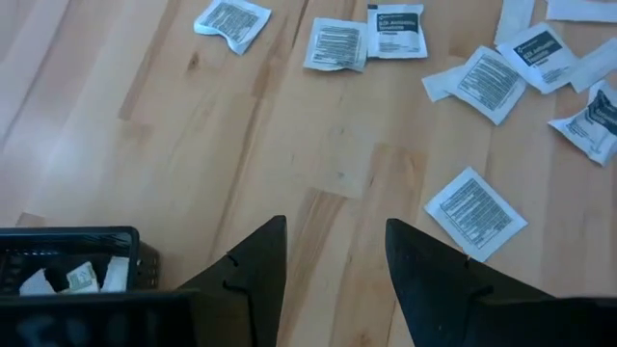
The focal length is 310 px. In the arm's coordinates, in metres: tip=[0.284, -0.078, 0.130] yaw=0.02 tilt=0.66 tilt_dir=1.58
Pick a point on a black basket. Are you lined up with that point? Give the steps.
Black basket: at (37, 249)
Going straight down, the gripper lands at: (325, 254)
Gap right in the image ≈ -0.206 m
Gap up in the image ≈ 0.003 m
Image right, in the arm's axes = (cos(yaw), sin(yaw)) = (cos(0.02), sin(0.02)) = (1.000, 0.020)
Image up, in the arm's axes = (-sin(yaw), cos(yaw)) = (-0.020, 1.000)
Move = gap right · image right + gap up · image up = -0.206 · (1.000, 0.020) + 0.003 · (-0.020, 1.000) = (-0.206, -0.001) m
New position = tip + move = (0.284, -0.078) + (-0.206, -0.001) = (0.078, -0.079) m
Distance to move = √((-0.206)² + (-0.001)²) = 0.206 m
Lined up (within 0.02 m)? 0.206 ≥ 0.02, so no
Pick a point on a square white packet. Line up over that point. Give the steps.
Square white packet: at (397, 42)
Going straight down, the gripper lands at: (325, 254)
Gap right in the image ≈ 0.065 m
Gap up in the image ≈ 0.175 m
Image right, in the arm's axes = (cos(yaw), sin(yaw)) = (cos(0.02), sin(0.02)) = (1.000, 0.020)
Image up, in the arm's axes = (-sin(yaw), cos(yaw)) = (-0.020, 1.000)
Move = gap right · image right + gap up · image up = 0.065 · (1.000, 0.020) + 0.175 · (-0.020, 1.000) = (0.061, 0.176) m
New position = tip + move = (0.284, -0.078) + (0.061, 0.176) = (0.345, 0.098) m
Distance to move = √(0.061² + 0.176²) = 0.186 m
Already lined up (within 0.02 m)? 0.186 ≥ 0.02, so no
